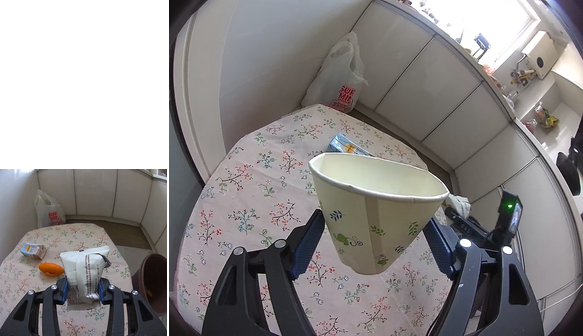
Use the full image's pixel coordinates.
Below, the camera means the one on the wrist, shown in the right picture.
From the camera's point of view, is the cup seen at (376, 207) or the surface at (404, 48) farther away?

I'd go with the surface at (404, 48).

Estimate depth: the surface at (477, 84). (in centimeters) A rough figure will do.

I'd say 72 centimeters.

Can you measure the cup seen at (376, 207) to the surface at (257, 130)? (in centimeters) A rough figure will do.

37 centimeters

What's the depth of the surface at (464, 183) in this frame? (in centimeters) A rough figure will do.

Close to 105 centimeters.

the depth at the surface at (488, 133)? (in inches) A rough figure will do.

37 inches, roughly.

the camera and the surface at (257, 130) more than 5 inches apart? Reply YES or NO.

YES

